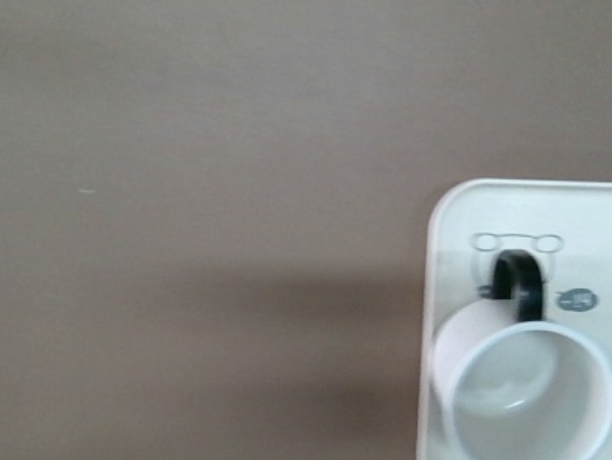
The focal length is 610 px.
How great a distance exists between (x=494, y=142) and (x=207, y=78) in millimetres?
186

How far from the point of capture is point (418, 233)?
394 mm

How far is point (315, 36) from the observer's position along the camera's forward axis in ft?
1.26

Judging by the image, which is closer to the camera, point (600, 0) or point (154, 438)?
point (600, 0)

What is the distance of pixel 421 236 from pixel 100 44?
234mm

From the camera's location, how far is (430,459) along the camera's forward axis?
40.7 cm

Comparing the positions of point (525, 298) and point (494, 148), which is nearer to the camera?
point (525, 298)

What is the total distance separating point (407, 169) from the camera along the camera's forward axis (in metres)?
0.39

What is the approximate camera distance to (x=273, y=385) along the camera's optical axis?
407 mm

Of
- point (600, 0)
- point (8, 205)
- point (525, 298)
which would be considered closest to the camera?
point (525, 298)

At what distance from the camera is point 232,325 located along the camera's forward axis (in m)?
0.40

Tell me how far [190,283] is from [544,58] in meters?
0.27

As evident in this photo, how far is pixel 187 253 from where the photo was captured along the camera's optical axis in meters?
0.40

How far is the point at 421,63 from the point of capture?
38.4cm

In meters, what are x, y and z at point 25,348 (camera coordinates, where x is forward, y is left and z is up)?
(0.410, 0.188, -0.080)

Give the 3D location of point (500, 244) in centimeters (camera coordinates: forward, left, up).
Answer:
(39.2, -12.8, -0.9)

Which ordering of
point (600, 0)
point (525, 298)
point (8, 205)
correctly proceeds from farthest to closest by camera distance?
point (8, 205) > point (600, 0) > point (525, 298)

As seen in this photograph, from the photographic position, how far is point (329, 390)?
40.7cm

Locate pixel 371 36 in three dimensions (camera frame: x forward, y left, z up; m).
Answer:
(0.383, -0.041, 0.119)

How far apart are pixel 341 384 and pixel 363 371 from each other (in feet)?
0.06

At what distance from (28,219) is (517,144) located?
0.32m

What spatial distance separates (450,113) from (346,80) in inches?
2.73
